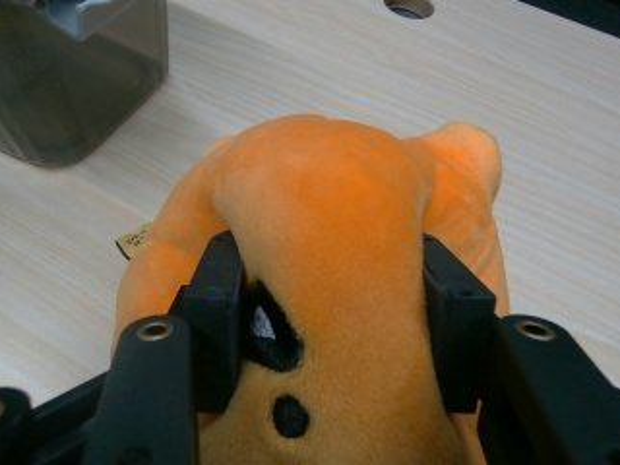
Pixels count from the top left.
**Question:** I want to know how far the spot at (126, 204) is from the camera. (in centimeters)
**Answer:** Approximately 24.3 centimeters.

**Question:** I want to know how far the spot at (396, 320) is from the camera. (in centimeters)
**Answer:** Approximately 7.5 centimeters.

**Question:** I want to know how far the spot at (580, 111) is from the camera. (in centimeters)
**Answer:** Approximately 35.8 centimeters.

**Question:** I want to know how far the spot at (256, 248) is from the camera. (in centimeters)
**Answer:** Approximately 8.0 centimeters.

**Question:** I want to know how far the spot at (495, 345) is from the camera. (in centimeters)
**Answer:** Approximately 7.2 centimeters.

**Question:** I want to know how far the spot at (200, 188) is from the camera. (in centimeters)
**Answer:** Approximately 10.1 centimeters.

